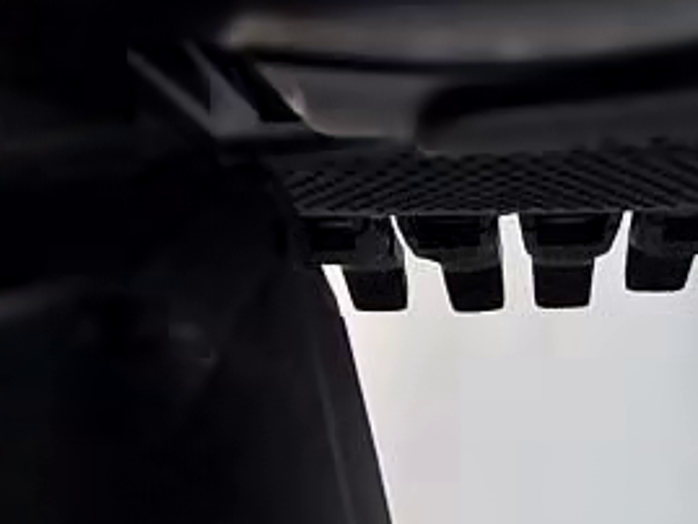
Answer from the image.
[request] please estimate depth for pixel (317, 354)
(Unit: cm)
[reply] 6.2
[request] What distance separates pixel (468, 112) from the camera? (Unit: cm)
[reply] 5.6
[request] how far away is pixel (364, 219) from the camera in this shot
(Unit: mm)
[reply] 85
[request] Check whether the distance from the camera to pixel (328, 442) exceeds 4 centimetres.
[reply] Yep.
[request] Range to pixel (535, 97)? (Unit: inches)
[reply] 2.1
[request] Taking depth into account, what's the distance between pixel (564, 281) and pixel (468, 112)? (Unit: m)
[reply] 0.143
